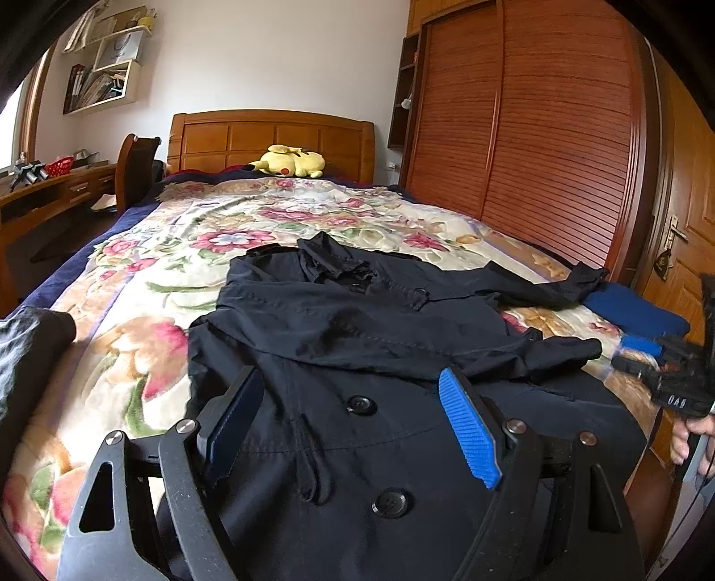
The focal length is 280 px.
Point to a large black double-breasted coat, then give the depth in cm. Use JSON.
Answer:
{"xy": [358, 340], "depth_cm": 31.5}

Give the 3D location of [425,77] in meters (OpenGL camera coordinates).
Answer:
(0.464, 1.373, -1.247)

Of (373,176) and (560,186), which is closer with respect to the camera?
(560,186)

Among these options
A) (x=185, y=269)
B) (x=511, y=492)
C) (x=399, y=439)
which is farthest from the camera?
(x=185, y=269)

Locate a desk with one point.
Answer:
(49, 192)

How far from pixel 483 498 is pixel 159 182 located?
5.711 ft

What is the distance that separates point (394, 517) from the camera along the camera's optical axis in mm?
137

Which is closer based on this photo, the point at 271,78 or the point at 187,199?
the point at 187,199

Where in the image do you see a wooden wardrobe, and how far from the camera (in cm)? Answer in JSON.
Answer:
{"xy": [536, 134], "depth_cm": 73.4}

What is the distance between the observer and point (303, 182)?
1.41m

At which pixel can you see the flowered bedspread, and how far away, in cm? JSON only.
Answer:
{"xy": [148, 286], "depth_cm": 36.4}

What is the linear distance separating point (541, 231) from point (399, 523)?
1.04 metres

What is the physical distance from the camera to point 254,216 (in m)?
0.81

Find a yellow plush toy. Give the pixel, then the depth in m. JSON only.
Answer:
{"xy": [291, 161], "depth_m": 1.402}

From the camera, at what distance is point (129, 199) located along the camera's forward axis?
2.712 ft

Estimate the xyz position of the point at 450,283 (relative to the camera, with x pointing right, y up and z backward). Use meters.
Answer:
(0.177, 0.029, -0.466)

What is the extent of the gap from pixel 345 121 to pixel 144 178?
1.32 m

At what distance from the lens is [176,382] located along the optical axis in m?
0.22

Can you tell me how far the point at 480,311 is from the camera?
0.40 metres

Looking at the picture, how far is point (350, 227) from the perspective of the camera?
2.593 feet

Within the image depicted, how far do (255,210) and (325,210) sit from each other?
276mm

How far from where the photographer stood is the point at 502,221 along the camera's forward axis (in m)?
0.99

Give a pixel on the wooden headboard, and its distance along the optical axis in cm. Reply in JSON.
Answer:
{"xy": [268, 139], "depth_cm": 146.3}
